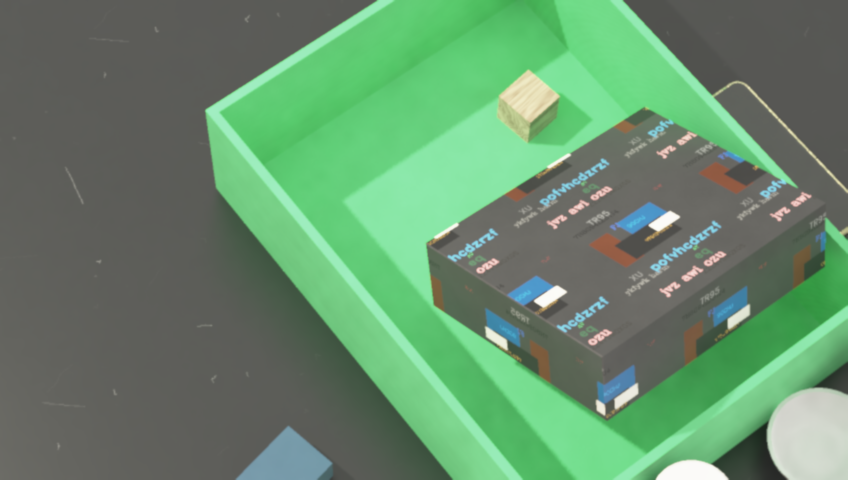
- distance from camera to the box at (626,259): 1.5 metres
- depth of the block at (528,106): 1.7 metres
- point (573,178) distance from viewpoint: 1.6 metres
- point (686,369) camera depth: 1.6 metres
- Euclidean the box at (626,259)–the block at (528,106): 0.2 metres
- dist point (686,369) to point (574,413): 0.1 metres
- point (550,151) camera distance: 1.7 metres
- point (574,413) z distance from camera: 1.6 metres
